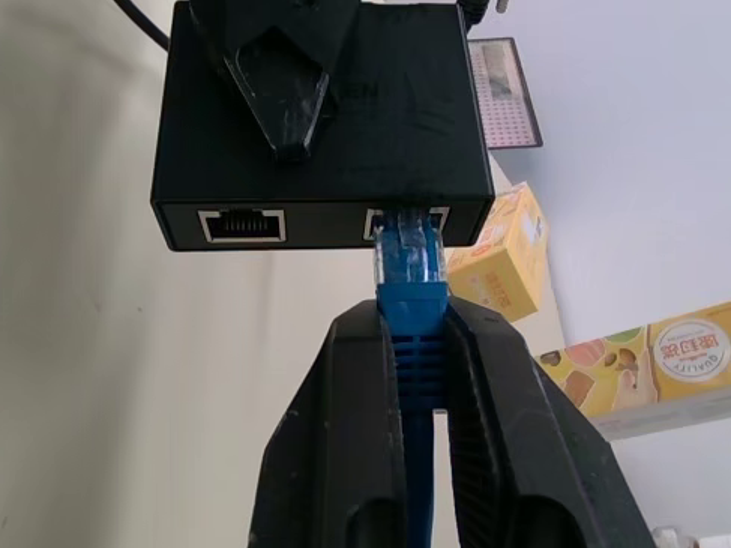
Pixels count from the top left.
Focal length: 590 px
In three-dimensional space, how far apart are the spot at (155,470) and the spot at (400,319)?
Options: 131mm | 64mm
131mm
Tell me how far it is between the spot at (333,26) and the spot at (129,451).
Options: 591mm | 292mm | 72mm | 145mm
145mm
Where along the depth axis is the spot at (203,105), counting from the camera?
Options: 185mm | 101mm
101mm
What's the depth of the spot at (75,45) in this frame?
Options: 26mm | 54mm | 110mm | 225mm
225mm
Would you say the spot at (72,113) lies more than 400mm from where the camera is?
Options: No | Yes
No
